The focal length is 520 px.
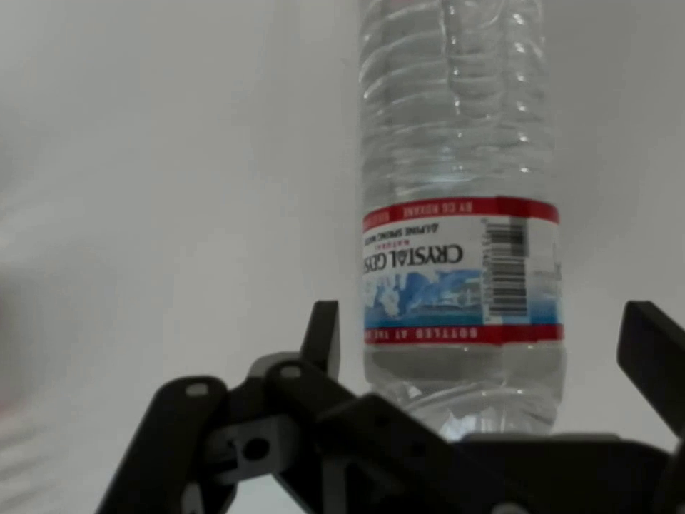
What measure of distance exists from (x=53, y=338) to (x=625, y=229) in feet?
0.731

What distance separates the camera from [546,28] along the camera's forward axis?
0.222m

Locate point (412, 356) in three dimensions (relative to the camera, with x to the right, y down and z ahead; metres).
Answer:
(0.019, 0.027, 0.141)

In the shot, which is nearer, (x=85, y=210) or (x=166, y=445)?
(x=166, y=445)

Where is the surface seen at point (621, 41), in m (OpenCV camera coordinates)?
(0.123, -0.095, 0.222)

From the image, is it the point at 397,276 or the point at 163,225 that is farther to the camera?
the point at 163,225

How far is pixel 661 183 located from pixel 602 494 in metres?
0.175

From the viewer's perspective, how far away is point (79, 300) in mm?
197

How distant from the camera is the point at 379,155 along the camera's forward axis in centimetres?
15.9

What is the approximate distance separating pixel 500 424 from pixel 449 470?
7.7cm

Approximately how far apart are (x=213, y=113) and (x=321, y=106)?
4.2 centimetres

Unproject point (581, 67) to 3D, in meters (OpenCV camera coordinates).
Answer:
(0.103, -0.082, 0.219)

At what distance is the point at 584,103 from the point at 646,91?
0.029 meters

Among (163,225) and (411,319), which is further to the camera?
(163,225)

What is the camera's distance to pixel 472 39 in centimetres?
16.4

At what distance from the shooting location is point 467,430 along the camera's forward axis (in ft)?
0.475

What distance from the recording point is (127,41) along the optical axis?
0.214 meters

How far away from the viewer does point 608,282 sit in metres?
0.204

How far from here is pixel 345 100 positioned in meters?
0.213

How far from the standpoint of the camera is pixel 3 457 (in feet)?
0.618

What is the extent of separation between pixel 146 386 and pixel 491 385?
123 millimetres

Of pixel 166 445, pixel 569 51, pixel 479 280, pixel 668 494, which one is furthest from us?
pixel 569 51

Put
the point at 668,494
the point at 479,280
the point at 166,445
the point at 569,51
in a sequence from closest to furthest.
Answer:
1. the point at 668,494
2. the point at 166,445
3. the point at 479,280
4. the point at 569,51
